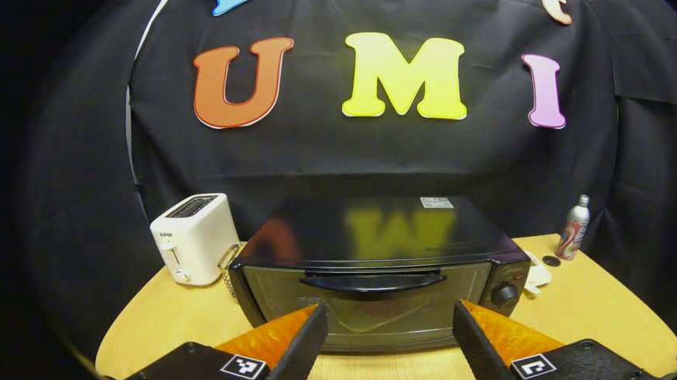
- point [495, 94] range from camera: 536 millimetres.
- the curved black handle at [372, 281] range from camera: 189 millimetres.
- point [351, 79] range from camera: 564 millimetres.
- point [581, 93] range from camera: 454 millimetres.
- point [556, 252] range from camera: 386 millimetres.
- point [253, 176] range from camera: 614 millimetres.
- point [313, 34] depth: 529 millimetres.
